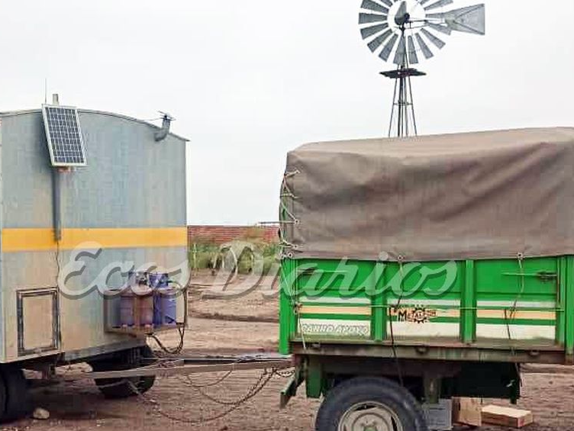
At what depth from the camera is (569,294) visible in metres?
6.95

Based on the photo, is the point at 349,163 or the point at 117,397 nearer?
the point at 349,163

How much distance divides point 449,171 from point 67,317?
4.77 meters

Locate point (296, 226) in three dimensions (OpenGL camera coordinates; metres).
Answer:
(0.08, -0.09, -7.62)

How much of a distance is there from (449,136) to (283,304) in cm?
213

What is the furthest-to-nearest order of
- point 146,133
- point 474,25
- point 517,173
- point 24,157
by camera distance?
point 474,25 → point 146,133 → point 24,157 → point 517,173

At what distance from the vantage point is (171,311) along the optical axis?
10.9m

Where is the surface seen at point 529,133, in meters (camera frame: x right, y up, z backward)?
(2.00, 0.67, -7.58)

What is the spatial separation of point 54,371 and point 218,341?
6.33 m

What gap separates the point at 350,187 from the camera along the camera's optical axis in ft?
24.7

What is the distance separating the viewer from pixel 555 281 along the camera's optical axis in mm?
7008

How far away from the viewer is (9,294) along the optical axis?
9.20 m

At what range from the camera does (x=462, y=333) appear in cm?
713

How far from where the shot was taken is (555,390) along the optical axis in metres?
11.5

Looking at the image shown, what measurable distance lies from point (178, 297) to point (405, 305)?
494cm

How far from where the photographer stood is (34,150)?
955cm

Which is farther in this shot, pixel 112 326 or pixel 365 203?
pixel 112 326

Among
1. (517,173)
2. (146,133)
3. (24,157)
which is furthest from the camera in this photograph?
(146,133)

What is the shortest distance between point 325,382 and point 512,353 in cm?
164

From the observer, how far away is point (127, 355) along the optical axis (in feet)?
36.4

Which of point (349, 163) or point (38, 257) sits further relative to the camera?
point (38, 257)

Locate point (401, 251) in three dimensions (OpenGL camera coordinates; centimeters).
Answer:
(93, -30, -737)

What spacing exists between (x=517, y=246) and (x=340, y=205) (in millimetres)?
1466
